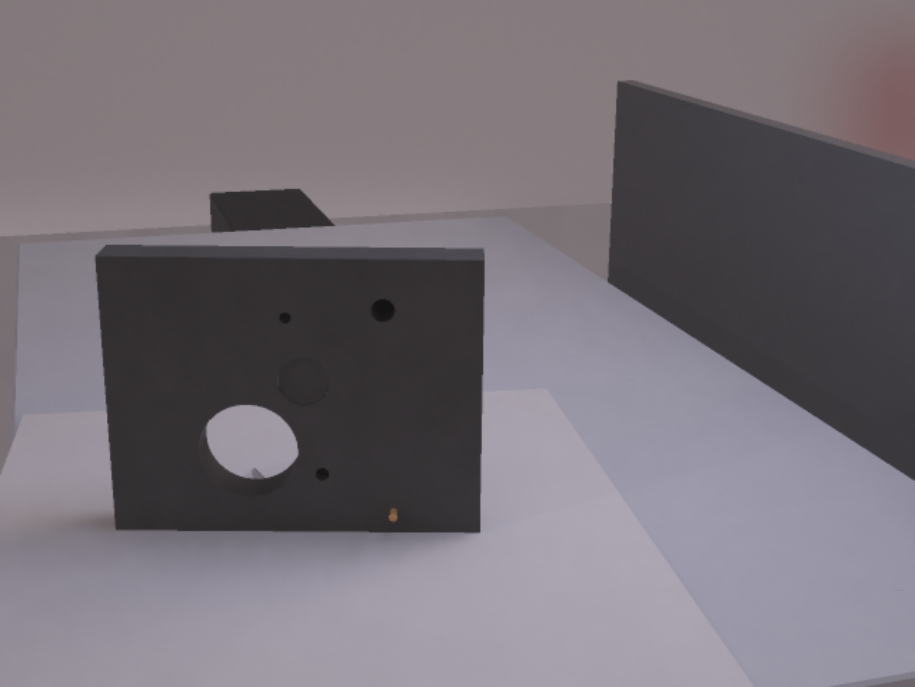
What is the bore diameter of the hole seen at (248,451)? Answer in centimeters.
5.4
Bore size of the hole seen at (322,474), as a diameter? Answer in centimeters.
0.7
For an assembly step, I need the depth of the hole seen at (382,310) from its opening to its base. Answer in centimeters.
2.0
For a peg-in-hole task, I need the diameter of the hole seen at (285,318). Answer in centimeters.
0.6
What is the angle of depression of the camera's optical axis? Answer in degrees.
18
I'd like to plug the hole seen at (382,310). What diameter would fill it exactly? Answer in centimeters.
1.3
